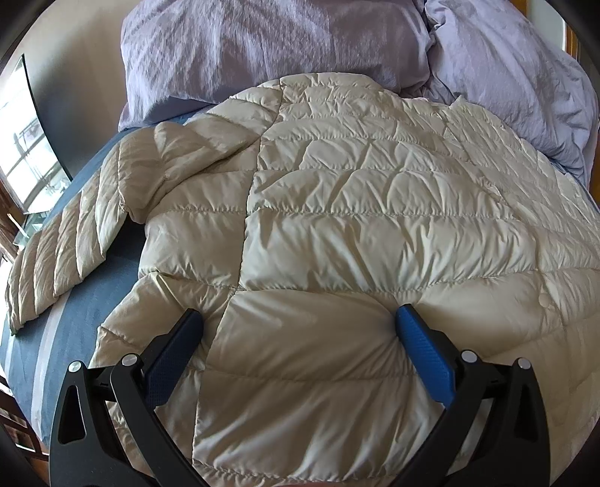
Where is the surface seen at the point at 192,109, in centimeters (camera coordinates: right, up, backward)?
(-18.3, 22.9, -31.4)

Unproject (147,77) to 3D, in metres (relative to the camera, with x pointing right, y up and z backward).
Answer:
(-0.258, 0.284, -0.249)

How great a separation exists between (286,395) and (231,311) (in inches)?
1.67

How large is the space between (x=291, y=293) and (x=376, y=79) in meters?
0.346

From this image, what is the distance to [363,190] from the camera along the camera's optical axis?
0.425 ft

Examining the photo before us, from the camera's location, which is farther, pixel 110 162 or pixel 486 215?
pixel 110 162

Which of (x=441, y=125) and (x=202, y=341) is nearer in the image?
(x=202, y=341)

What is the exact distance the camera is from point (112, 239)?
125 millimetres

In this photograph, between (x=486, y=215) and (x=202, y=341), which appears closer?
(x=202, y=341)

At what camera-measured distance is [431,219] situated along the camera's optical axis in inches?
4.43

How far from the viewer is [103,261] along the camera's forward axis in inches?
5.17

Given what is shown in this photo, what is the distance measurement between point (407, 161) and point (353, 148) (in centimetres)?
4.1

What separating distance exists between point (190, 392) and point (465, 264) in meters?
0.144

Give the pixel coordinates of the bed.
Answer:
(86,300)

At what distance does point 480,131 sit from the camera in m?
0.214

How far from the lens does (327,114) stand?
191 millimetres

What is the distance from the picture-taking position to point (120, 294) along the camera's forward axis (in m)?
0.112

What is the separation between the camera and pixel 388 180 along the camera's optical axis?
0.134 metres
